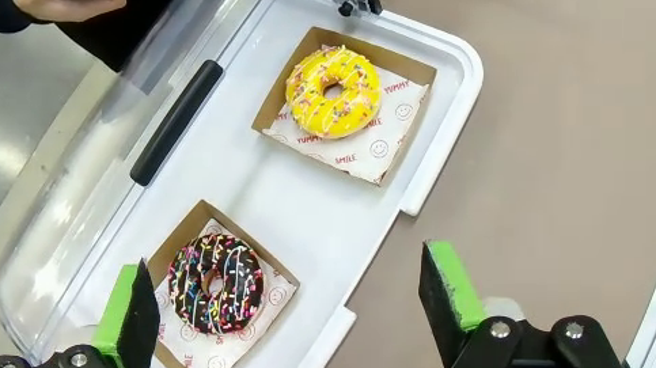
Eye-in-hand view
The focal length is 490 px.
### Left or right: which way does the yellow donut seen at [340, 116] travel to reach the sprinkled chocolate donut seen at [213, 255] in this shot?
Left

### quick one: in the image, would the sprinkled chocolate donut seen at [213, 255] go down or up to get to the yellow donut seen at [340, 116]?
Up

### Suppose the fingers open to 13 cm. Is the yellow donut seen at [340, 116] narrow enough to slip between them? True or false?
True

